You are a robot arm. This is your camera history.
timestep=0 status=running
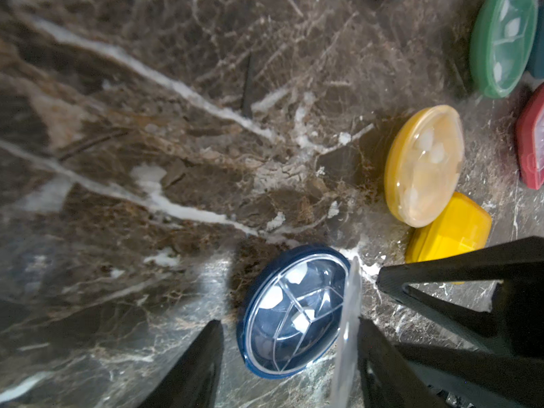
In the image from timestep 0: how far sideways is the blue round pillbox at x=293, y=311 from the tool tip Right by 0.3 cm.
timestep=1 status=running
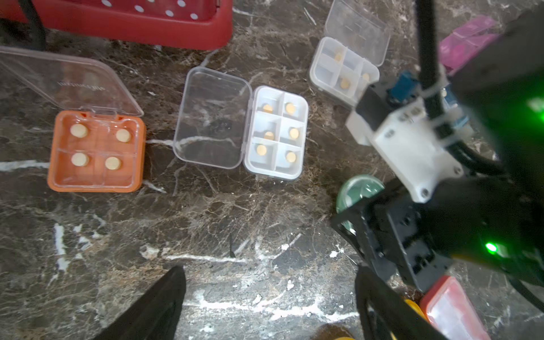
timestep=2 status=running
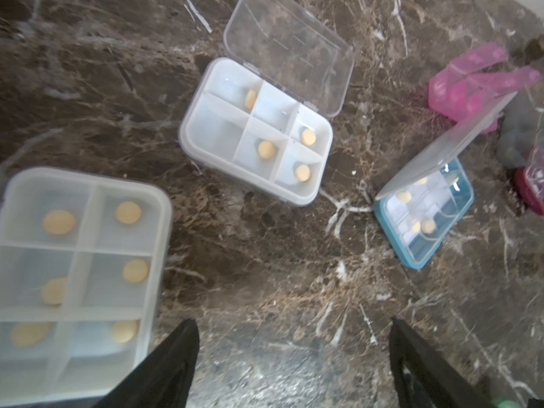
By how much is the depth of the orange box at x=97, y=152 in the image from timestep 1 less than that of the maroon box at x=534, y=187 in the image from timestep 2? 11.1 cm.
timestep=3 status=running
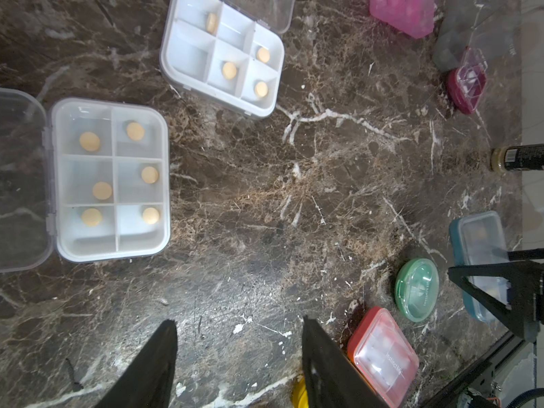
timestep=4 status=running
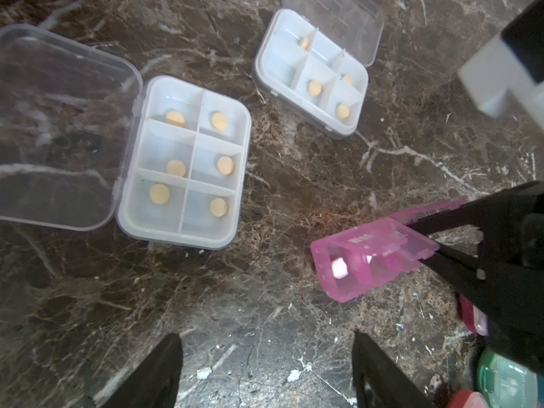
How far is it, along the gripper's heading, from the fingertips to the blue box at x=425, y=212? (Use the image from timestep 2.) 12.7 cm.
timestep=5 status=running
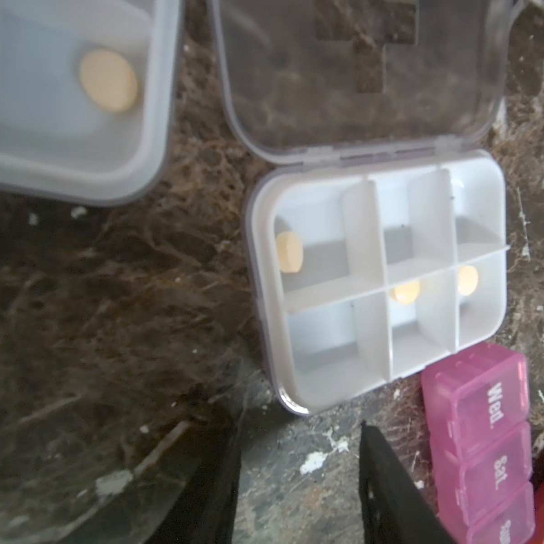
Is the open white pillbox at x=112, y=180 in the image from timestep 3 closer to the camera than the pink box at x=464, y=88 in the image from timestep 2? Yes.
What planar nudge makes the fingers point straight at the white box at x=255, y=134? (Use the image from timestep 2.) Left by 2.5 cm, up by 5.8 cm.
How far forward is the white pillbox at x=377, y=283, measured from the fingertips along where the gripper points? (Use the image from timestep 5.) 1.5 cm.
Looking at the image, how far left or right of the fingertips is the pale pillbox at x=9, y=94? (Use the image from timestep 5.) Left by 6.0 cm.
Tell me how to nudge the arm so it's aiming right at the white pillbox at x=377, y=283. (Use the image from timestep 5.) Right by 2.3 cm, up by 4.5 cm.
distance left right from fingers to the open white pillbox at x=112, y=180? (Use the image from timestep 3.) Left by 8.3 cm.
